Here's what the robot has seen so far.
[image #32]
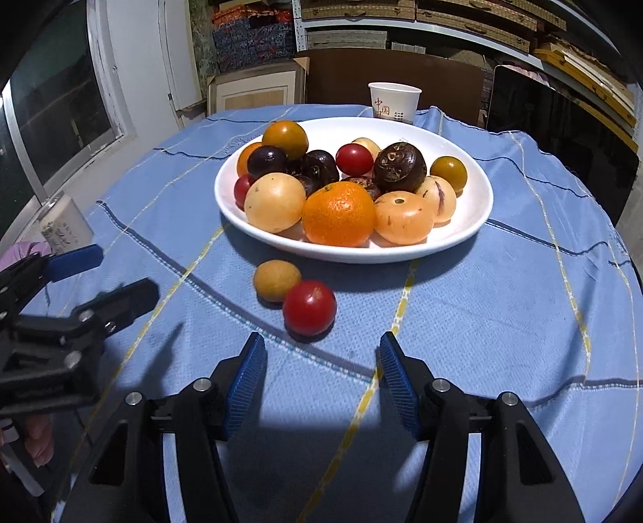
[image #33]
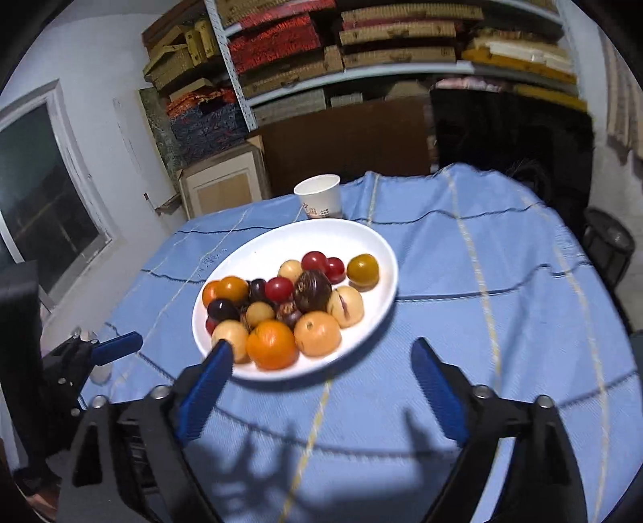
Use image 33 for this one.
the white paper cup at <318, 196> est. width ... 62 mm
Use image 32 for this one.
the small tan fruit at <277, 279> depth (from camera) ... 138 mm
